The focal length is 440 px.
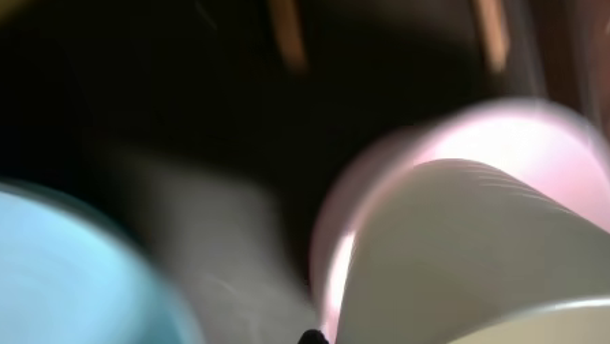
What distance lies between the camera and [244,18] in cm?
14.9

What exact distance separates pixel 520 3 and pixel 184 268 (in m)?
0.165

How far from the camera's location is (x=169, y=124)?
0.487ft

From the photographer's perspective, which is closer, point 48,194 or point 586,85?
point 48,194

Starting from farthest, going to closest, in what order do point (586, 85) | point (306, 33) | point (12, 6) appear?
point (586, 85)
point (306, 33)
point (12, 6)

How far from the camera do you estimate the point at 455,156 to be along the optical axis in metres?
0.180

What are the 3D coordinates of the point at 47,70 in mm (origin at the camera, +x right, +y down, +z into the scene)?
(-76, -30, 136)

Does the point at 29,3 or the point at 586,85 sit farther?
the point at 586,85

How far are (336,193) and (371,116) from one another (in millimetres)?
32

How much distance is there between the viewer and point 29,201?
0.138 m

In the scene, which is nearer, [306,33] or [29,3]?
[29,3]

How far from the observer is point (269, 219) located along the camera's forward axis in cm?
16.4

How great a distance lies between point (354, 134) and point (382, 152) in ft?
0.046

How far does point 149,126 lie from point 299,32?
5.9 cm

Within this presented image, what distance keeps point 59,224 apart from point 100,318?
36 mm

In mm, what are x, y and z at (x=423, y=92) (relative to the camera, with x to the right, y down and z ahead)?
(46, -31, 171)

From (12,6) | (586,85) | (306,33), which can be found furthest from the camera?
(586,85)

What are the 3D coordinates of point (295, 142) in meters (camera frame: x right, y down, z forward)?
(-0.003, -0.010, 0.161)

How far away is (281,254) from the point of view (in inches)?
6.63

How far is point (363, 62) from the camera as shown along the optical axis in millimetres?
162

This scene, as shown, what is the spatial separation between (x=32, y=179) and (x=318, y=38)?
10.2cm

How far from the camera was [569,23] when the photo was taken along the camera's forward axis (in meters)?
0.184

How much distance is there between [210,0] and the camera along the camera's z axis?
0.145m
